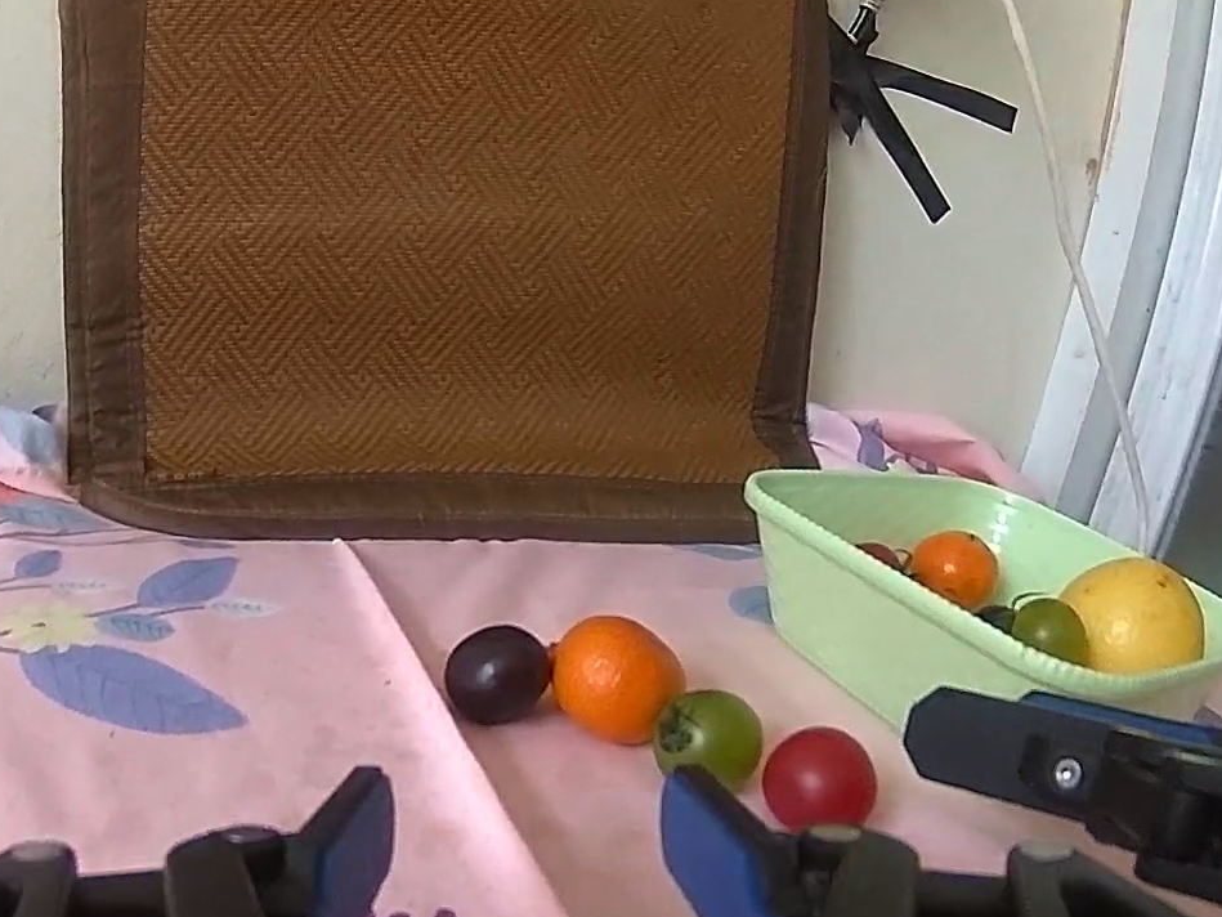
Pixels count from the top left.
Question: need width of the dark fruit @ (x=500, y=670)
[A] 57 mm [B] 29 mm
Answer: B

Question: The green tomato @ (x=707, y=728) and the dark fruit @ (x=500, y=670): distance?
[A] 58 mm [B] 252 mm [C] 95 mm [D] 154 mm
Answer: A

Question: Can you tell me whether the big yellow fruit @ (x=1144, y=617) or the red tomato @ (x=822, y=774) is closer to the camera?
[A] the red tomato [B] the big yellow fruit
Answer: A

